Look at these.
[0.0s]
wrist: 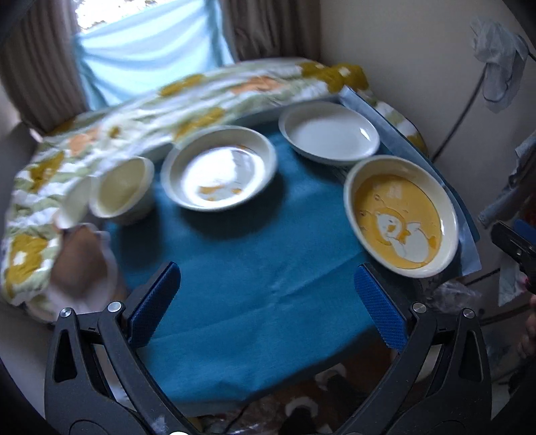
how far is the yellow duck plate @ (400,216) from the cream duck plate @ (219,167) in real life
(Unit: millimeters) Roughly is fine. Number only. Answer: 301
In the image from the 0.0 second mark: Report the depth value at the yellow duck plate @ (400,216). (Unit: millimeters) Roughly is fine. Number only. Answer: 263
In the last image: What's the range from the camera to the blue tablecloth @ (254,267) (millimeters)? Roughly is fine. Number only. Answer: 246
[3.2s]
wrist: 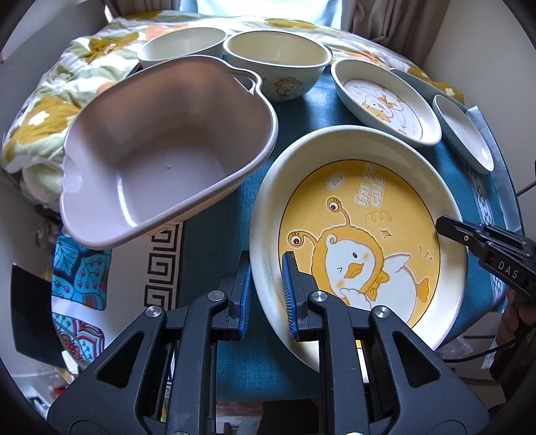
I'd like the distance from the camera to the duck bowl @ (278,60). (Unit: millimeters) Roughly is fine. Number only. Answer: 223
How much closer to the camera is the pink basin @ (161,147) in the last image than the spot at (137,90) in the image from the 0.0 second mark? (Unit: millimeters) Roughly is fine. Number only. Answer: 832
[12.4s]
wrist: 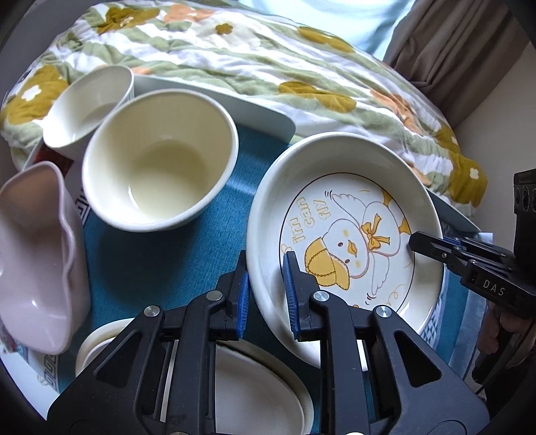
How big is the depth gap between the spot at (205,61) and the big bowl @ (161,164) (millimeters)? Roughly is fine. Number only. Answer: 335
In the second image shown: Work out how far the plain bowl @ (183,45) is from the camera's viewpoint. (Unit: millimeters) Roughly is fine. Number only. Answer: 211
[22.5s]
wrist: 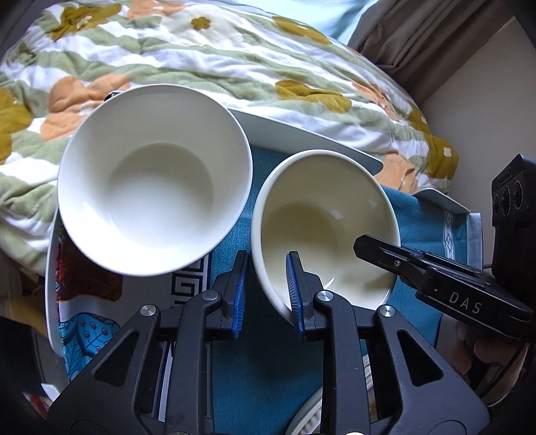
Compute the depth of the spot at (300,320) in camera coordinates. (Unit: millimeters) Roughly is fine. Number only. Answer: 69
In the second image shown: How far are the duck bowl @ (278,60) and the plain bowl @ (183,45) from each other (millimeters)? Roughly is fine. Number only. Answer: 142
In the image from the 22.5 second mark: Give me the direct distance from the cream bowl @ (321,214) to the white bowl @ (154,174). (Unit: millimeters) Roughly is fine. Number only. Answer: 136
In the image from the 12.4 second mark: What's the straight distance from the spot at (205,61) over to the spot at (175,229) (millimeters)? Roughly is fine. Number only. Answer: 587
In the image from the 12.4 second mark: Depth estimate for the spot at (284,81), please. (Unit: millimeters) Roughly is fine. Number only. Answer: 546
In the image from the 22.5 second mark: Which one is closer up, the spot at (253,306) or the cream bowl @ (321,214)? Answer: spot at (253,306)
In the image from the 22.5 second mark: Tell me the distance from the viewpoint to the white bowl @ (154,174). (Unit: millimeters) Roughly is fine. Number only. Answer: 139
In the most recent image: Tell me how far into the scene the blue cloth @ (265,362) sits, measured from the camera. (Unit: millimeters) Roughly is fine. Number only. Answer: 129
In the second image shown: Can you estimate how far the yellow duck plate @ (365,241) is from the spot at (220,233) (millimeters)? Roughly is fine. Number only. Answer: 112
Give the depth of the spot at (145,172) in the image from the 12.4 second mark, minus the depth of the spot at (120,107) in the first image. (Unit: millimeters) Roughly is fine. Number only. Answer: -778
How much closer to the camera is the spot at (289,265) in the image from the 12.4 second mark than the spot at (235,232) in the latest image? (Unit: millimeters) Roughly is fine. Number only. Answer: 53
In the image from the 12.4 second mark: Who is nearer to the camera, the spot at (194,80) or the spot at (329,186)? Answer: spot at (329,186)
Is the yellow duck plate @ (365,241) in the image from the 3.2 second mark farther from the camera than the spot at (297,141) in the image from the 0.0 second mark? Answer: No.
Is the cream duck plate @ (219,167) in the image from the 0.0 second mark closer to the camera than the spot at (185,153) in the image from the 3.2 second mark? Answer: No.
